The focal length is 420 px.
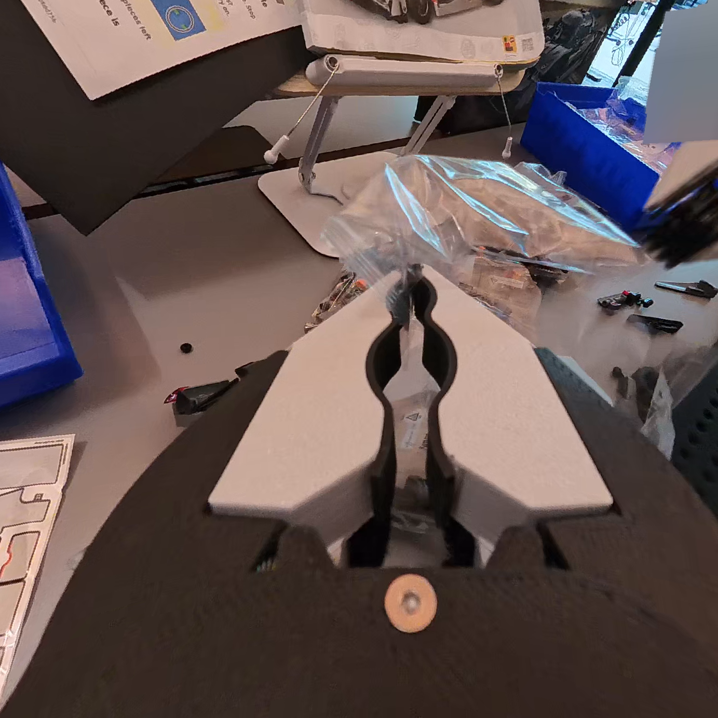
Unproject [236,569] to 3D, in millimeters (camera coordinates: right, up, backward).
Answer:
(-15, -27, -62)

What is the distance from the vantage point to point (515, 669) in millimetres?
46

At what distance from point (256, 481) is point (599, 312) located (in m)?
0.496

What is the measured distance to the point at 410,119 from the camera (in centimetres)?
67.3

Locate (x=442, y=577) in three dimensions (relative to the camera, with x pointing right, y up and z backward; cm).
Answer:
(1.1, -2.6, -5.4)

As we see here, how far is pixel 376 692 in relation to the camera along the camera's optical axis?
4.7 cm

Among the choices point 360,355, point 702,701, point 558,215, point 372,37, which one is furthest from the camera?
point 372,37

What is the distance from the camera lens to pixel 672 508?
0.197 ft

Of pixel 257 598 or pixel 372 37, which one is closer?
pixel 257 598

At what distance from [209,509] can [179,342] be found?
318 mm

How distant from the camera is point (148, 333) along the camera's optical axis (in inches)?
14.29

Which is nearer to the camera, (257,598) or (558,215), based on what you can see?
(257,598)

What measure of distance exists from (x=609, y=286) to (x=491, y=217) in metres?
0.465

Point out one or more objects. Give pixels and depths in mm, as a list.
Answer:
- grey table [195, 262]: 414 mm

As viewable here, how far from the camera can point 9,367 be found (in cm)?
27.7

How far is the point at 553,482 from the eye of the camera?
2.59 inches

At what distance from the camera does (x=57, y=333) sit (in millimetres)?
277

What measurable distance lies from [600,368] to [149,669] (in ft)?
1.471
